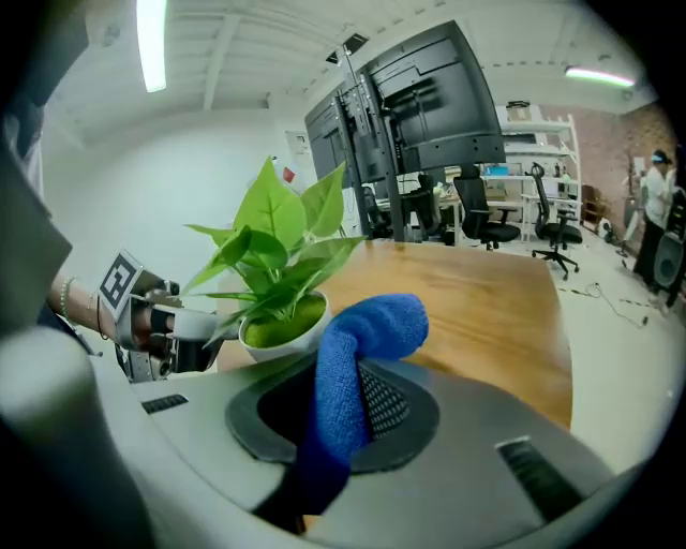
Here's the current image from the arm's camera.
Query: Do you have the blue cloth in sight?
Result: yep
